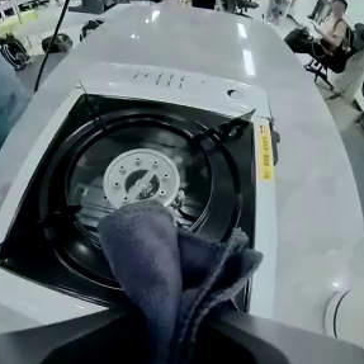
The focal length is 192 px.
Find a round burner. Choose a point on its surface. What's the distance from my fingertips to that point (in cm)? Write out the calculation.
Where the fingertips would meet: pixel (158, 301), depth ~ 10.7 cm
Round burner: pixel (141, 177), depth ~ 14.5 cm
Forward = object depth - fingertip depth = 14.5 - 10.7 = 3.8 cm
Right of the fingertips ~ -1.5 cm
Down from the fingertips ~ -7.8 cm
Straight-line distance = sqrt(forward**2 + right**2 + down**2) = sqrt(3.8**2 + (-1.5)**2 + (-7.8)**2) = 8.8 cm
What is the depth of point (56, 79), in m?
0.36
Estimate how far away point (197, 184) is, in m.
0.15
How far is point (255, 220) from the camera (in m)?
0.16
